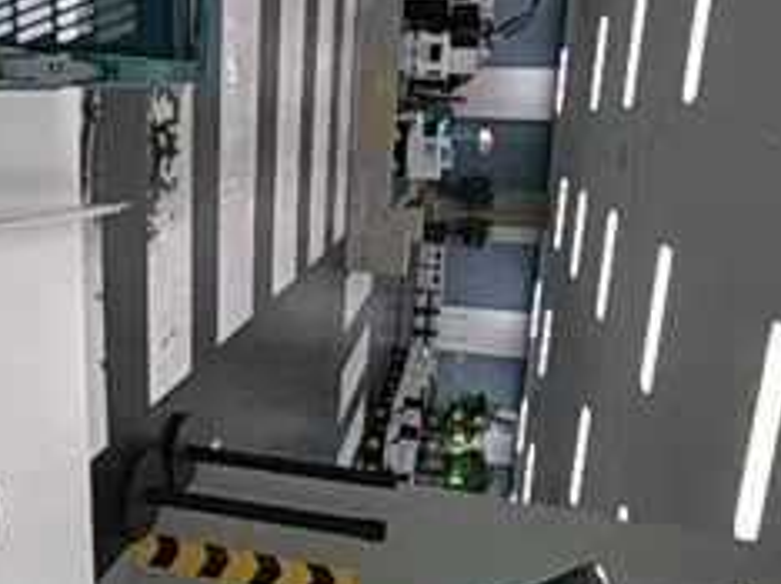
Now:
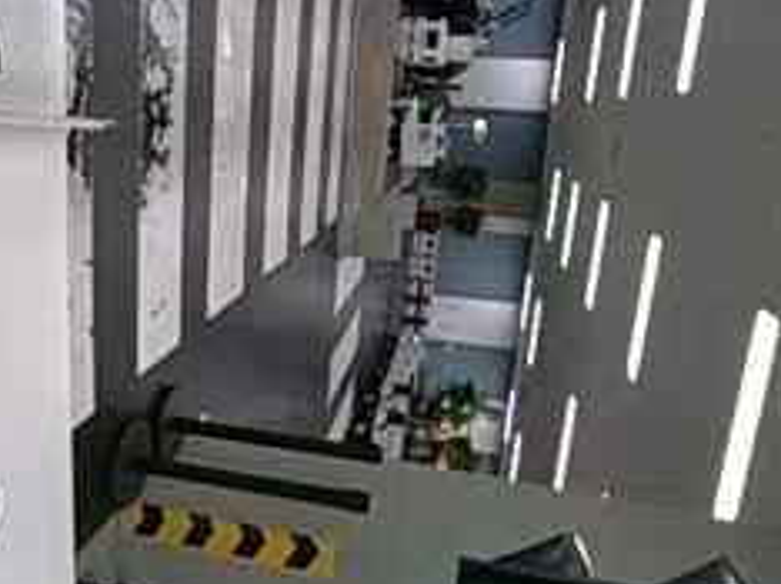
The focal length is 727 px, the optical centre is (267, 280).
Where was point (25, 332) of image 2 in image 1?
[43, 421]
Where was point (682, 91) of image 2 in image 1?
[688, 101]
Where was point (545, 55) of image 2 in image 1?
[549, 63]
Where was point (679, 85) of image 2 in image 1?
[685, 94]
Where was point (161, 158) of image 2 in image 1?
[169, 188]
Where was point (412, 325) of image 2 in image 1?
[421, 337]
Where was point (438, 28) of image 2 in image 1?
[441, 41]
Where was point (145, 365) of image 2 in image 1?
[157, 394]
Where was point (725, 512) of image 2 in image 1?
[747, 528]
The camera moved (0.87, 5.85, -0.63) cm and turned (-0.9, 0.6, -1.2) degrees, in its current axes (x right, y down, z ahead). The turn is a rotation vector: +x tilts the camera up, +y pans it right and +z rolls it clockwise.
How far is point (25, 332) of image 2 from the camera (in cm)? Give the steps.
Match in image 1: (43, 421)
Lens distortion: small
Without the rotation = (43, 421) rotated by (0.9, -0.6, 1.2) degrees = (33, 405)
Shift in y = 405 - 332 = 73 px
Pixels from centre = 405 - 280 = 125 px
Depth = (focal length × move down - pixels from centre × move ahead) / shift = (727 × 5.85 - 125 × (-0.63)) / 73 = (4252.95 - (-78.75)) / 73 = 4331.7 / 73 = 59.3 cm
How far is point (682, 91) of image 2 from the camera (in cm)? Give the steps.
Match in image 1: (688, 101)
Lens distortion: small
Without the rotation = (688, 101) rotated by (0.9, -0.6, 1.2) degrees = (683, 99)
Shift in y = 99 - 91 = 8 px, too small to triangulate
Estimated depth ≈ 575.7 cm
